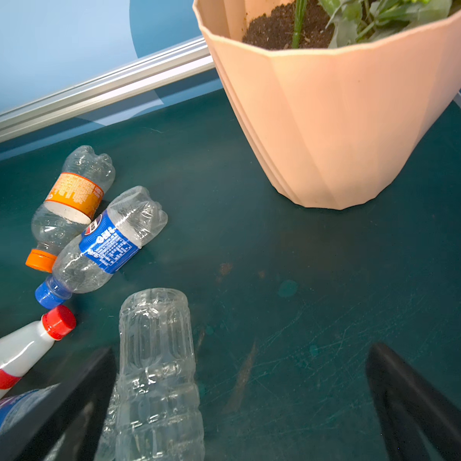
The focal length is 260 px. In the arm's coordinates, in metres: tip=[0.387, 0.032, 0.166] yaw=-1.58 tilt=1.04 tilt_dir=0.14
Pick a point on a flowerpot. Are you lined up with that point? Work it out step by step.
Flowerpot: pixel (341, 119)
Where the gripper would land if lowered straight down: (276, 372)
Offset right in the picture ≈ 0.064 m
Offset up in the picture ≈ 0.117 m
Picture right, in the arm's axes = (cos(yaw), sin(yaw)) = (cos(-1.58), sin(-1.58)) = (-0.009, -1.000)
Picture up, in the arm's axes = (-sin(yaw), cos(yaw)) = (1.000, -0.009)
Move = offset right × picture right + offset up × picture up = 0.064 × (-0.009, -1.000) + 0.117 × (1.000, -0.009) = (0.116, -0.065) m
New position = tip + move = (0.387, 0.032) + (0.116, -0.065) = (0.503, -0.033) m
Distance to move = √(0.116² + (-0.065)²) = 0.133 m
Lined up (within 0.02 m)? 0.133 ≥ 0.02, so no
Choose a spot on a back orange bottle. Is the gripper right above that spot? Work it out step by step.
Back orange bottle: pixel (70, 200)
Where the gripper would land if lowered straight down: (276, 372)
Offset right in the picture ≈ -0.233 m
Offset up in the picture ≈ 0.175 m
Picture right, in the arm's axes = (cos(yaw), sin(yaw)) = (cos(-1.58), sin(-1.58)) = (-0.009, -1.000)
Picture up, in the arm's axes = (-sin(yaw), cos(yaw)) = (1.000, -0.009)
Move = offset right × picture right + offset up × picture up = -0.233 × (-0.009, -1.000) + 0.175 × (1.000, -0.009) = (0.177, 0.231) m
New position = tip + move = (0.387, 0.032) + (0.177, 0.231) = (0.564, 0.263) m
Distance to move = √(0.177² + 0.231²) = 0.291 m
Lined up (within 0.02 m)? 0.291 ≥ 0.02, so no
